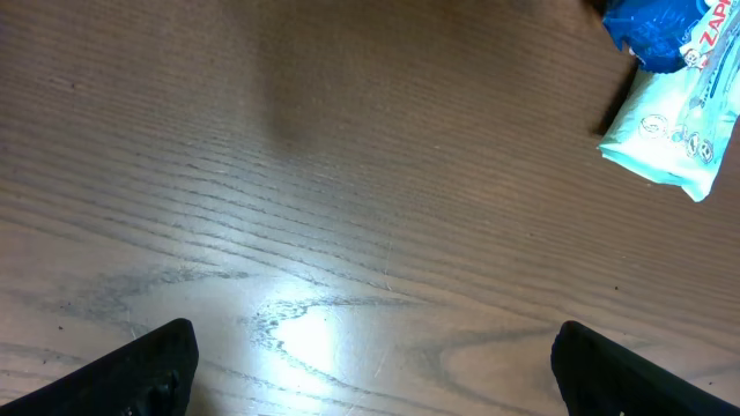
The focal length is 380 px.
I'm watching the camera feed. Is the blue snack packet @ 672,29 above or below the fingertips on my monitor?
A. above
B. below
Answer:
A
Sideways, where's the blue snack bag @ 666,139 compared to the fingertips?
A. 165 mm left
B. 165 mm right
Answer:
B
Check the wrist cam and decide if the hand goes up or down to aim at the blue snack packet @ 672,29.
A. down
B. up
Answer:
B
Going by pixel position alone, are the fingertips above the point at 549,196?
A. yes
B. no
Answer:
B
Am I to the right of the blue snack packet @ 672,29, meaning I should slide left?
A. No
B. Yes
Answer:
A
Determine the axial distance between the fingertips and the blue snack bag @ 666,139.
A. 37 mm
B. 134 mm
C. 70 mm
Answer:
B
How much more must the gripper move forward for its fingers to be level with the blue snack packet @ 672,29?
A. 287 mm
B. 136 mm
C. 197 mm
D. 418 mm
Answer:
B
